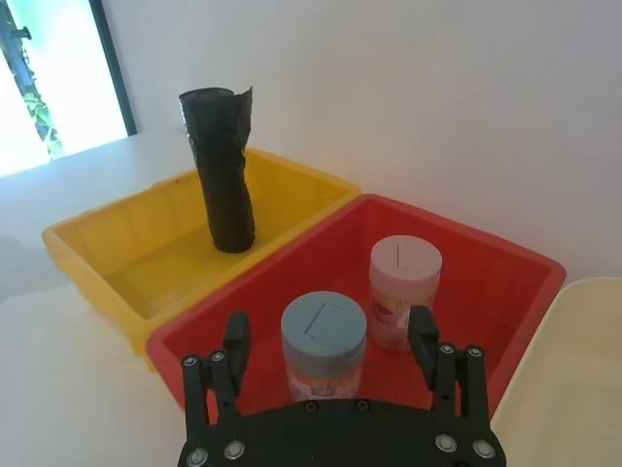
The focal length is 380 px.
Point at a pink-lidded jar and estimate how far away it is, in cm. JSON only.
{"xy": [404, 267], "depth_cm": 26.0}
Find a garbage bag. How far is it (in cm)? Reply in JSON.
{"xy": [217, 114], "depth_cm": 30.6}
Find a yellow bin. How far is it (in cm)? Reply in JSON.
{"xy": [141, 258], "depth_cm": 39.5}
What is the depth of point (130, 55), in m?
0.684
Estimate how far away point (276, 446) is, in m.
0.102
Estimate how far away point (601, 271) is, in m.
0.325
